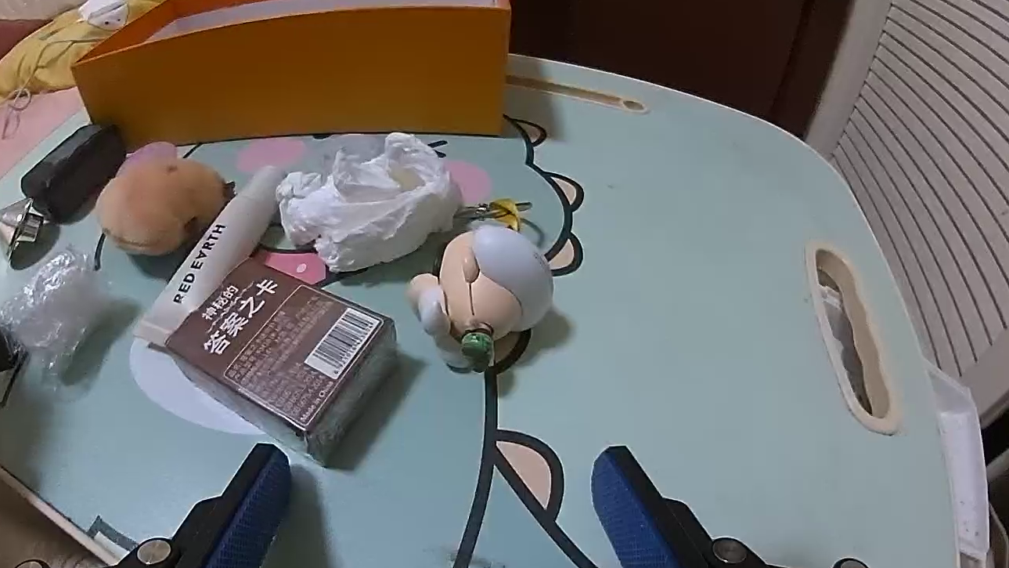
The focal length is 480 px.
(1) Where should a robot be, right or left of the white tube, to push it away from the side edge of the picture it's nearest? Answer in JSON.
Solution: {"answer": "left"}
(2) A card covers exactly one half of the image, right or left. Which half must it be if the white tube is showing? Answer in JSON.
Solution: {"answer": "right"}
(3) Suppose the plush toy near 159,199 and a cup placed at the exact middle of the image trade positions. Which way does the cup travel, left or right? Answer in JSON.
Solution: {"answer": "left"}
(4) To look directly at the brown card box near 293,358, should a person facing the camera head-on turn left or right? Answer in JSON.
Solution: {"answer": "right"}
